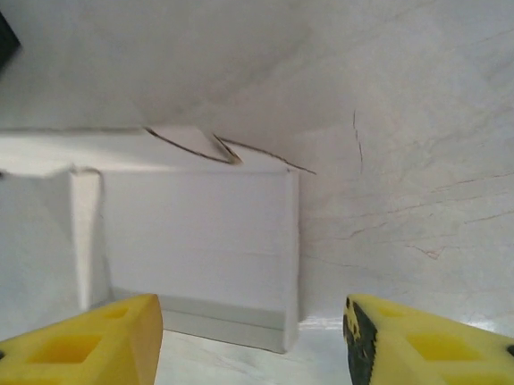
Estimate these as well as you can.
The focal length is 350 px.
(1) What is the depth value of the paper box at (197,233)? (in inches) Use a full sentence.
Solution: The z-distance from the camera to the paper box at (197,233) is 12.0 inches.
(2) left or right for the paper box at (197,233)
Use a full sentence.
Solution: The paper box at (197,233) lies to the gripper's left.
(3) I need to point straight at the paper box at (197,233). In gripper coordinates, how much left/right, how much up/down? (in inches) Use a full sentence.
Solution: To center the paper box at (197,233) on the tool axis, the gripper moves 1.8 inches left and 4.0 inches down.
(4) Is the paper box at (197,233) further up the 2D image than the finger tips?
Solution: Yes.
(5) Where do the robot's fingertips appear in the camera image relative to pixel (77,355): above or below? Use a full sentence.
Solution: In the camera image, the robot's fingertips are above pixel (77,355).
